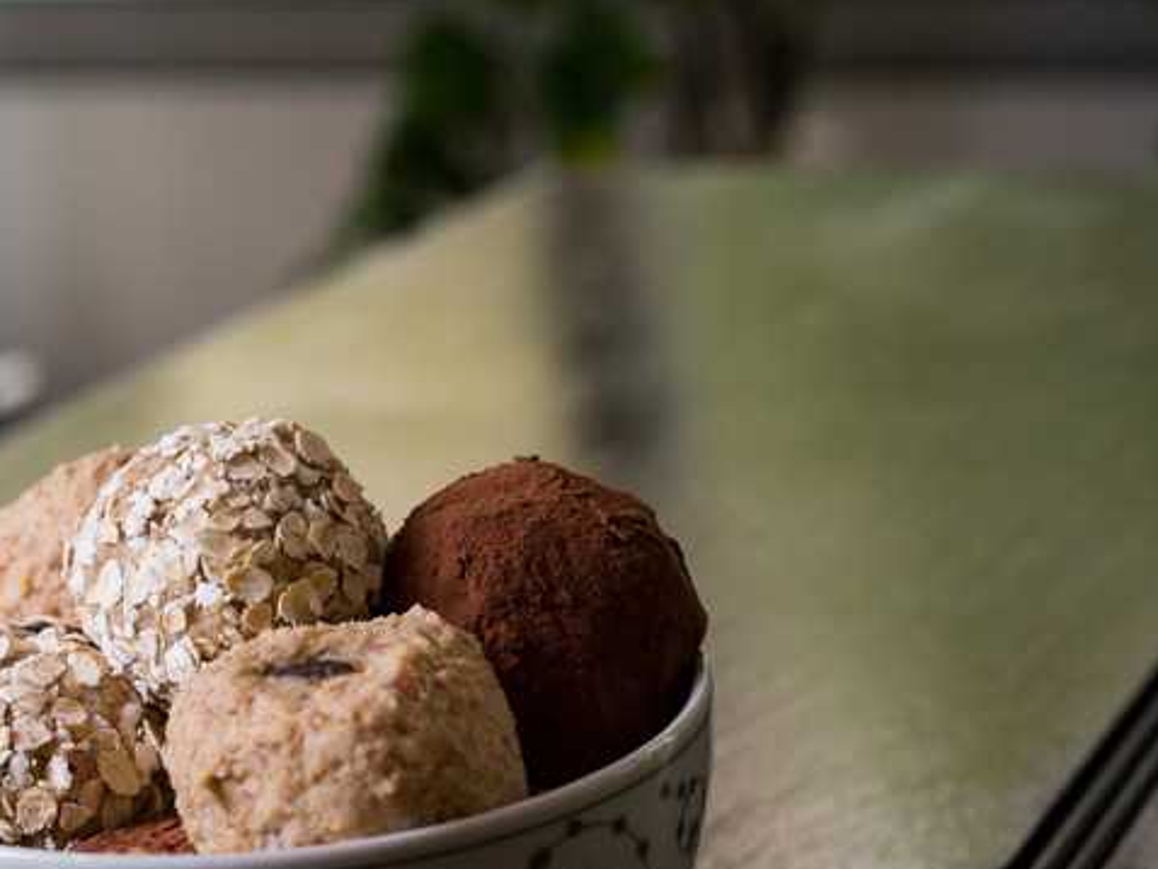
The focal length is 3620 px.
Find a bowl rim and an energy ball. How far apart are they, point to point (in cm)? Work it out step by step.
Bowl rim: at (238, 858), depth ≈ 45.4 cm
Energy ball: at (340, 734), depth ≈ 45.9 cm
Difference across the image ≈ 2.0 cm
Depth difference = 45.9 − 45.4 = 0.5 cm
Distance = √(difference across the image² + depth difference²) = √(2.0² + 0.5²) = 2.1 cm
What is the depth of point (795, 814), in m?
0.618
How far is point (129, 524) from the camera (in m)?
0.496
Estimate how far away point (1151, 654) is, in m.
0.680
